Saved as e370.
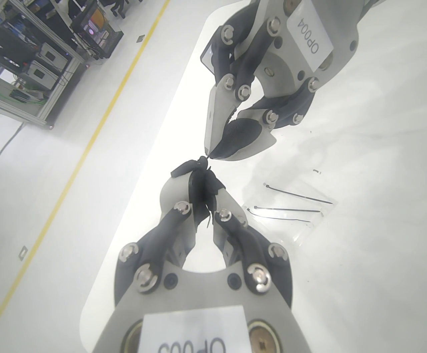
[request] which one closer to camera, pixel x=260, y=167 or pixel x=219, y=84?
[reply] Pixel x=219, y=84.
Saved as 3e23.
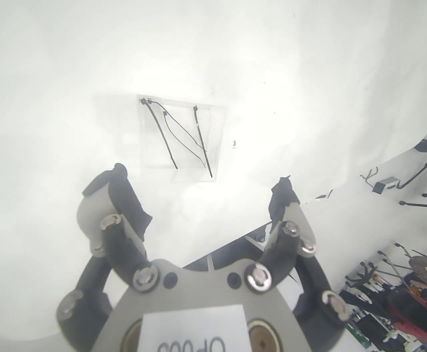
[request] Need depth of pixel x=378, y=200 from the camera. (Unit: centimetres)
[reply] 190.1 centimeters.
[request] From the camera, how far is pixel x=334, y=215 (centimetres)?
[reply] 172.0 centimeters.
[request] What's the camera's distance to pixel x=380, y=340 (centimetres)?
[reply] 291.9 centimeters.
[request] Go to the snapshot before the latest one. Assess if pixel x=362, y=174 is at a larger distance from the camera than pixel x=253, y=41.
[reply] Yes.
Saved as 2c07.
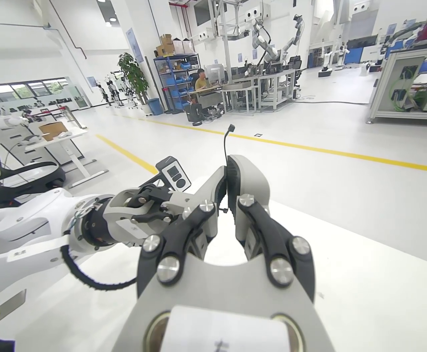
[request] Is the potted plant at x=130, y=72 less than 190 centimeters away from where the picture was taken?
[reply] No.
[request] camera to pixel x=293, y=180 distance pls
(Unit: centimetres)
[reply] 157.4 centimeters.
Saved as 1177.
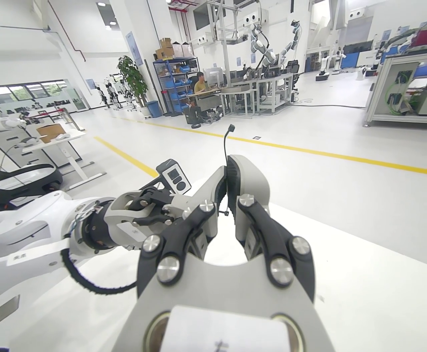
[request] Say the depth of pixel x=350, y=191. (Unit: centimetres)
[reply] 136.4 centimeters.
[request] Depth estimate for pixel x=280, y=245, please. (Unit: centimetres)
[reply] 6.6 centimeters.
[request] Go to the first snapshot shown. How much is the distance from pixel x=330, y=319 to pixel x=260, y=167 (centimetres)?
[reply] 23.3 centimeters.
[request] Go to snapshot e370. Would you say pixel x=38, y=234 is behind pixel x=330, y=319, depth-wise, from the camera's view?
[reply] Yes.
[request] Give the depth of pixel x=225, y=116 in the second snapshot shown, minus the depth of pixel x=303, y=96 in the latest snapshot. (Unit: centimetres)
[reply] -444.7 centimeters.
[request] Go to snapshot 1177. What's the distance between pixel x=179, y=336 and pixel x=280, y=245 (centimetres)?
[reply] 4.6 centimeters.
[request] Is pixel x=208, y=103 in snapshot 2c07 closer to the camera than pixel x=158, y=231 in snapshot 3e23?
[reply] No.
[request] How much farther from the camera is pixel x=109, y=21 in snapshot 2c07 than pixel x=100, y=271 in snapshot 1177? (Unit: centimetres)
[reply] 493.5 centimeters.
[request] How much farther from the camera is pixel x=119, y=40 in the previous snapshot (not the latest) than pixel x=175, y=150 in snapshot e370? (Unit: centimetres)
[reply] 523.5 centimeters.
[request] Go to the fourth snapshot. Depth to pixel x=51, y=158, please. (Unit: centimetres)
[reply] 248.1 centimeters.
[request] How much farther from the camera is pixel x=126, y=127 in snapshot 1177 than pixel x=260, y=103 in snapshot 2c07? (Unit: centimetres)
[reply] 79.4 centimeters.
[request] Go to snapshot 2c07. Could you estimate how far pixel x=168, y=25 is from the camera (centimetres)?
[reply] 451.1 centimeters.
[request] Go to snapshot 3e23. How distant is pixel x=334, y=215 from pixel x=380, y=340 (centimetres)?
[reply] 361.1 centimeters.
